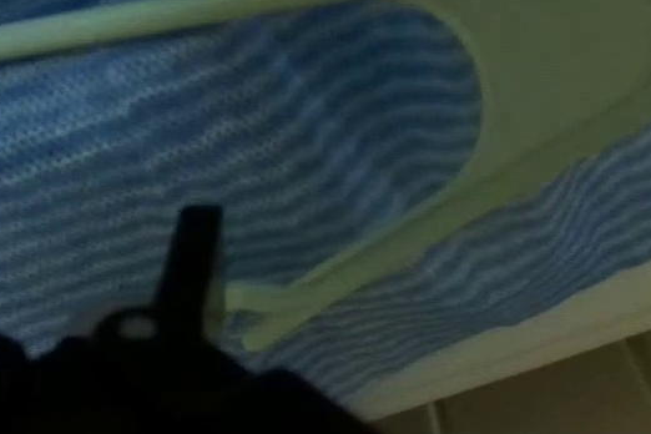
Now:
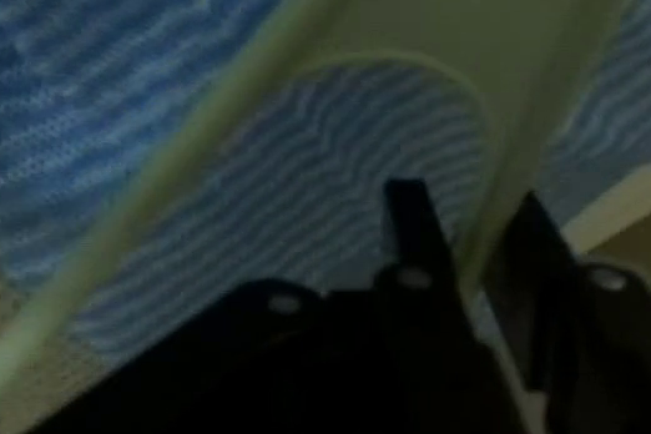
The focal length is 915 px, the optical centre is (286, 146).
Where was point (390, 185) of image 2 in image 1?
moved
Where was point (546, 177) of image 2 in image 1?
[404, 314]
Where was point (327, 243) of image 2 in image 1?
hidden
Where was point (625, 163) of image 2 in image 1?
[481, 319]
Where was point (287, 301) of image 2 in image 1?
on the gripper
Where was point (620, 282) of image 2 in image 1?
on the gripper
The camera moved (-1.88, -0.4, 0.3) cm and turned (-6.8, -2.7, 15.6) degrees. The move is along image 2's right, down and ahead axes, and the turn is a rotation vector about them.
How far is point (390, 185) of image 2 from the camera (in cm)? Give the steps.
Same point in image 1: it moved, so can't triangulate
Depth ≈ 16.4 cm
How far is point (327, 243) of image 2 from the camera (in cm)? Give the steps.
Same point in image 1: hidden, so can't triangulate
Depth ≈ 19.4 cm
